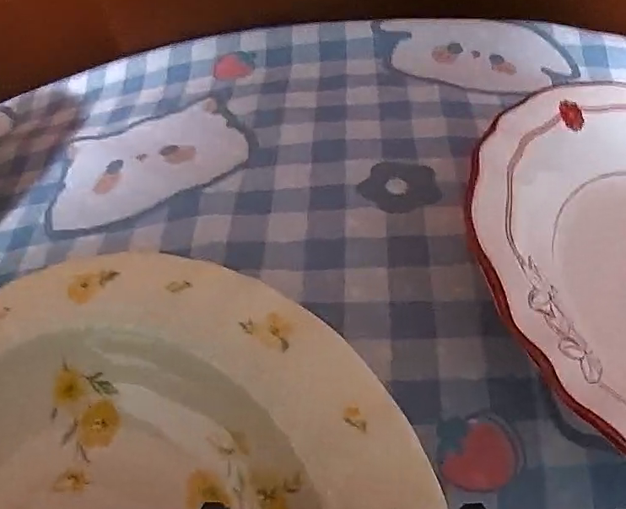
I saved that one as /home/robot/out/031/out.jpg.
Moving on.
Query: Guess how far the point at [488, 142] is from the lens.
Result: Approximately 6.5 inches
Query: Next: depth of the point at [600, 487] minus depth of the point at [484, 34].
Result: Approximately -5.7 inches
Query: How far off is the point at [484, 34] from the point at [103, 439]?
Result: Approximately 10.7 inches
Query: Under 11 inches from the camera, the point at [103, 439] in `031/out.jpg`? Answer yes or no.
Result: Yes
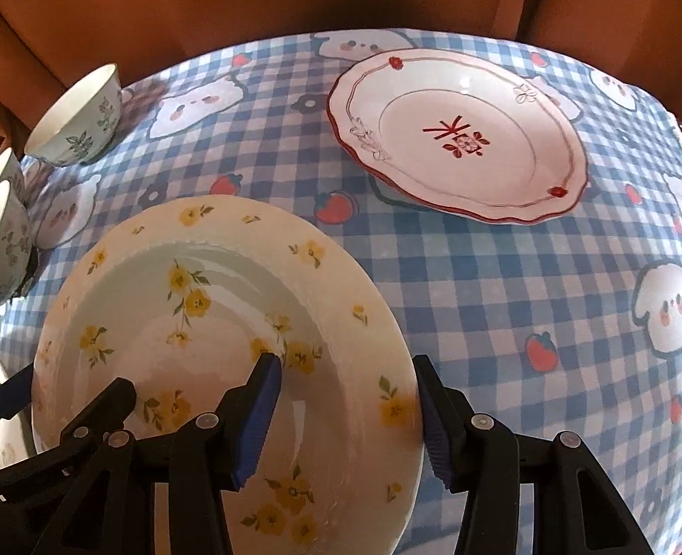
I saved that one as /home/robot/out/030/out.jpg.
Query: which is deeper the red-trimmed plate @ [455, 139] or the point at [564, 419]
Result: The red-trimmed plate @ [455, 139]
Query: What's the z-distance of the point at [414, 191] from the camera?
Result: Approximately 5.5 inches
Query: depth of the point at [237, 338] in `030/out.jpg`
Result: Approximately 5.0 inches
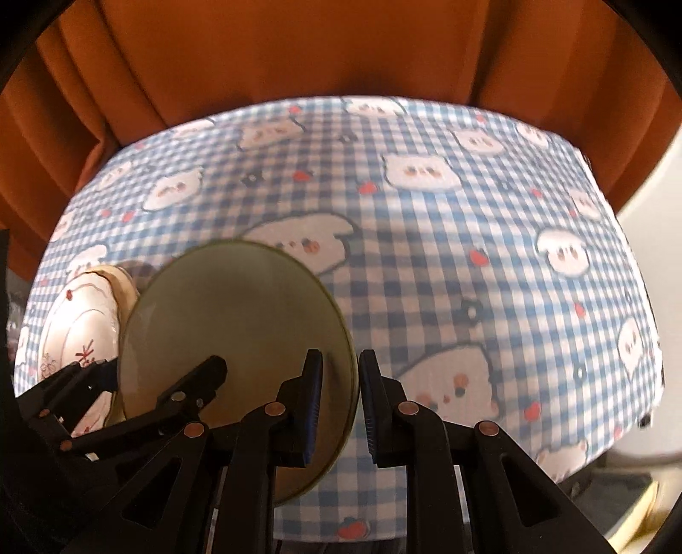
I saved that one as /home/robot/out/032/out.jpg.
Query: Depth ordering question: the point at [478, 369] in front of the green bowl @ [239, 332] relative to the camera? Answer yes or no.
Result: No
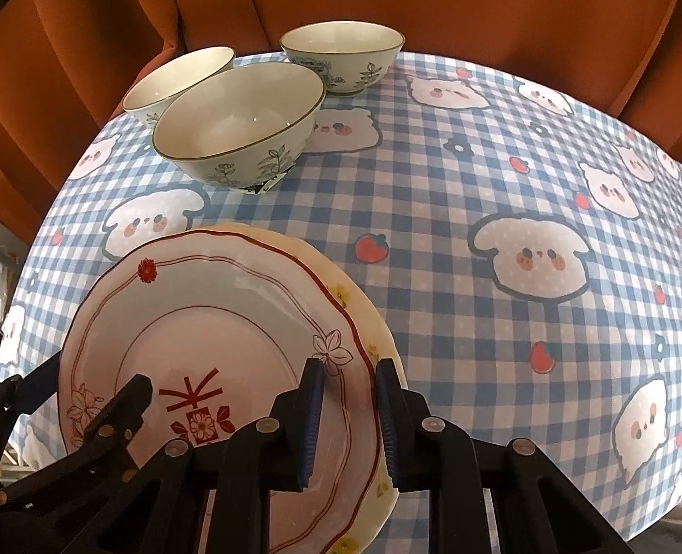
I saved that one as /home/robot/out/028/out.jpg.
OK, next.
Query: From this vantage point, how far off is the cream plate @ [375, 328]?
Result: Approximately 4.7 inches
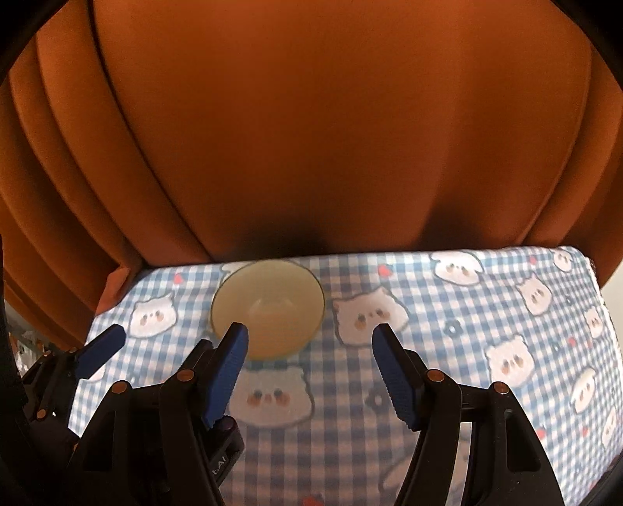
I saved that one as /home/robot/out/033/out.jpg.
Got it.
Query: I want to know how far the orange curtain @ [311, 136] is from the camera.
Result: Approximately 8.8 inches
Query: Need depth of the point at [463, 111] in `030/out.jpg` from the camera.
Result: Approximately 7.8 inches
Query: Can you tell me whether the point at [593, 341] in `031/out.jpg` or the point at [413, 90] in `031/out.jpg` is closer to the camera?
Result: The point at [593, 341] in `031/out.jpg`
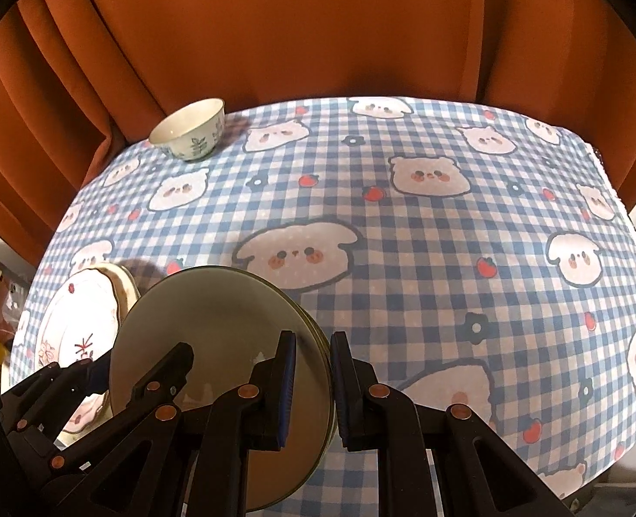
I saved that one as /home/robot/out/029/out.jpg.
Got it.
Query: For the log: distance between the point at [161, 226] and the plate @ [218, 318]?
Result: Approximately 9.4 inches
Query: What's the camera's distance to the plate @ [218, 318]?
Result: Approximately 5.1 inches
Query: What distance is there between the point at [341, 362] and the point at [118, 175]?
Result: Approximately 21.9 inches
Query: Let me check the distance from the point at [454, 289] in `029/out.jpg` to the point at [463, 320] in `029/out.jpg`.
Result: Approximately 1.1 inches
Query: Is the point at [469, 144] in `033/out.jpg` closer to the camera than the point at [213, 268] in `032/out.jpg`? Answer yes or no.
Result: No
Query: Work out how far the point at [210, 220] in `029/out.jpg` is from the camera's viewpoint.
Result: Approximately 11.5 inches
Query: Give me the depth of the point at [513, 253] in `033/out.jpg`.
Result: Approximately 13.1 inches
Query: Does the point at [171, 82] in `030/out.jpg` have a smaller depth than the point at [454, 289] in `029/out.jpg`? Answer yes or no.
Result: No
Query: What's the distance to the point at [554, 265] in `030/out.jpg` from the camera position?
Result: Approximately 6.1 inches
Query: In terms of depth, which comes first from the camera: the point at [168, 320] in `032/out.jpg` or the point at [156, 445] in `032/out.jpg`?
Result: The point at [156, 445] in `032/out.jpg`
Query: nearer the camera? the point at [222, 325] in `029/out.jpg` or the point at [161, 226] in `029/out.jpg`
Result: The point at [222, 325] in `029/out.jpg`
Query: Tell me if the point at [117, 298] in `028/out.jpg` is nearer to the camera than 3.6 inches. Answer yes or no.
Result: No
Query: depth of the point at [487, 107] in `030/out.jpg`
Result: Approximately 7.7 inches
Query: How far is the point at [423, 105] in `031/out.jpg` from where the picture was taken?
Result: Approximately 9.4 inches
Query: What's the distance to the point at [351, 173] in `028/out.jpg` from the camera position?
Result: Approximately 9.1 inches
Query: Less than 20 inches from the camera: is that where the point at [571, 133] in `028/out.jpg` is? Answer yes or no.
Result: Yes
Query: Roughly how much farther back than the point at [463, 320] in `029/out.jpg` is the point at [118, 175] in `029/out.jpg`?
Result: Approximately 8.2 inches
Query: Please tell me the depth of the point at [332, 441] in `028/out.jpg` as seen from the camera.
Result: Approximately 4.2 inches
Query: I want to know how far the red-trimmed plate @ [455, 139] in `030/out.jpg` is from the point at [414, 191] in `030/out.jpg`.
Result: Approximately 3.3 inches
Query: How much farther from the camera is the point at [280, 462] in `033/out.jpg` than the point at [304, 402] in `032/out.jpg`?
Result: 4.4 inches
